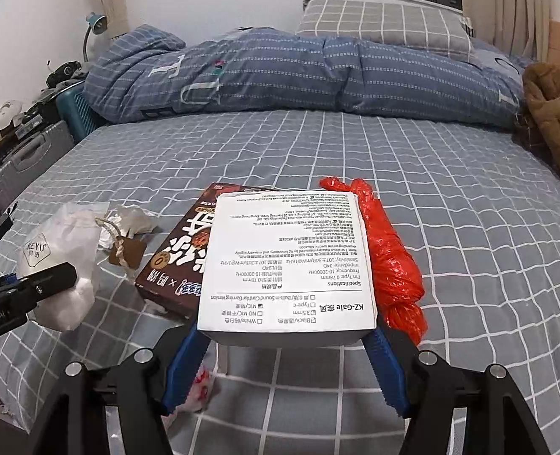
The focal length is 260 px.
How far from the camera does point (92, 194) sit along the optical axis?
42.7cm

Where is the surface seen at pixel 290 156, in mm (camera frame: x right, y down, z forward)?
(18, -128, 456)

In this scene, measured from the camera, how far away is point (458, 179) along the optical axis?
14.39 inches

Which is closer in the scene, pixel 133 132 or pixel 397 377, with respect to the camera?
pixel 397 377

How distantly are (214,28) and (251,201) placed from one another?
48.64 inches

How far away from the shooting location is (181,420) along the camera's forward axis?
142mm

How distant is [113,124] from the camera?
2.860ft

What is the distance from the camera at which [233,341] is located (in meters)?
0.103

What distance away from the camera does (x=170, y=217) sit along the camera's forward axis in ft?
1.106

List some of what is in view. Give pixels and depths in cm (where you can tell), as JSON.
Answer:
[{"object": "small brown tag", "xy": [128, 252]}, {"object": "grey checked pillow", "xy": [384, 24]}, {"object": "blue striped duvet", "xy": [282, 79], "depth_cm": 61.6}, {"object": "crumpled red plastic bag", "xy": [392, 261], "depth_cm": 18.4}, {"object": "crumpled white wrapper", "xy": [132, 223], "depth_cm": 29.3}, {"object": "white box", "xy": [289, 261], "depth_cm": 10.6}]

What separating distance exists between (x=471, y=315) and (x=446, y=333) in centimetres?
3.8

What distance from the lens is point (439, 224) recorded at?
0.281m

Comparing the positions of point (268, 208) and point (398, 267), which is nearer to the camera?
point (268, 208)

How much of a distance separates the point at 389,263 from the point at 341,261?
0.100 m

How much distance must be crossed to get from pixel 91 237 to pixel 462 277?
0.344 m

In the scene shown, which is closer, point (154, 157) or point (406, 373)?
point (406, 373)

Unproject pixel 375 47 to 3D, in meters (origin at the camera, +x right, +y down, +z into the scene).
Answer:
(0.255, -0.500, 0.555)

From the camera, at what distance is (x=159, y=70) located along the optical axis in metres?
0.705
